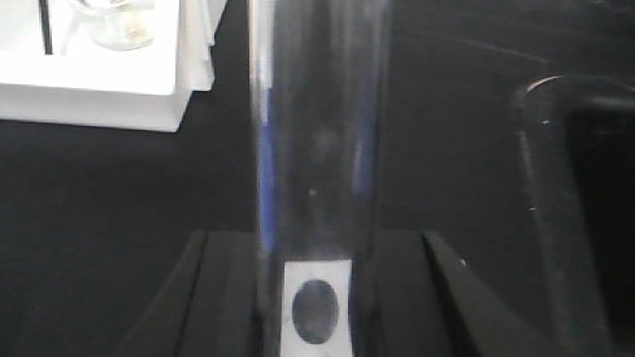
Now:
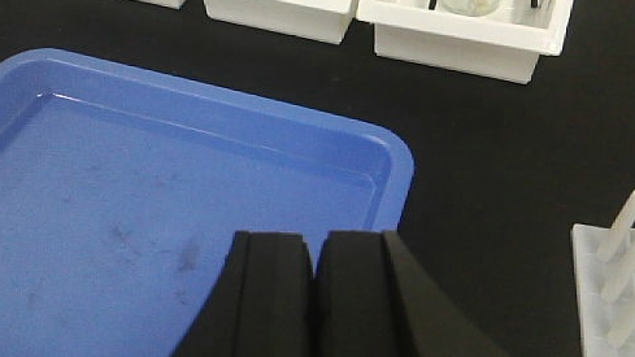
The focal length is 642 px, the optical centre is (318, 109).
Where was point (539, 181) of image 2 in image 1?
[161, 275]
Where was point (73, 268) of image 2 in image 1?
out of view
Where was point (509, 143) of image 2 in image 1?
[135, 223]
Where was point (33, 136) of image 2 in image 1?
out of view
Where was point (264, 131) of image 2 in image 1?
out of view
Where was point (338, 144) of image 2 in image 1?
out of view
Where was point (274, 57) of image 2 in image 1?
out of view
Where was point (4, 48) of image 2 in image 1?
out of view
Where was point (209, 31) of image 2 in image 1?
out of view
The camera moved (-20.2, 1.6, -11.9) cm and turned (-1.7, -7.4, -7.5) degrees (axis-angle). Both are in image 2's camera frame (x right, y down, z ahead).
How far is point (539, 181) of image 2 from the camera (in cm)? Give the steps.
Match in image 1: (161, 275)
Lens distortion: small
Corrected for the turn = (161, 275) rotated by (1.7, 7.4, 7.5) degrees = (229, 235)
Disparity in x = 229 - 539 = -310 px
Pixels from centre = 229 - 318 = -89 px
Depth = (focal length * move right - pixels from centre * move ahead) / disparity = (642 * (-20.2) - (-89) * (-11.9)) / (-310) = (-12968.4 - 1059.1) / (-310) = -14027.5 / (-310) = 45.2 cm
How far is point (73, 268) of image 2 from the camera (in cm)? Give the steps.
Match in image 1: out of view, so can't triangulate
Depth ≈ 40.4 cm
